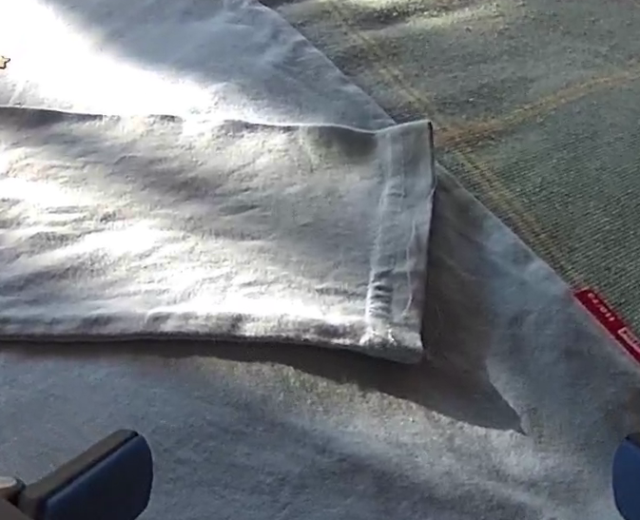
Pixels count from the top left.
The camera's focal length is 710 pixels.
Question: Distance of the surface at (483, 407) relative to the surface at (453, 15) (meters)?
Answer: Close to 0.195 meters.

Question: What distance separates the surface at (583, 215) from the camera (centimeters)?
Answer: That's 23.4 centimeters.

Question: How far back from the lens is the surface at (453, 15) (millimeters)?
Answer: That's 311 millimeters.

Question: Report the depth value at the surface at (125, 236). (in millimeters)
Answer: It's roughly 220 millimeters from the lens.

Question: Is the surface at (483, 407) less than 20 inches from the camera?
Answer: Yes.

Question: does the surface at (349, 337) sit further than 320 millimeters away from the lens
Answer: No.

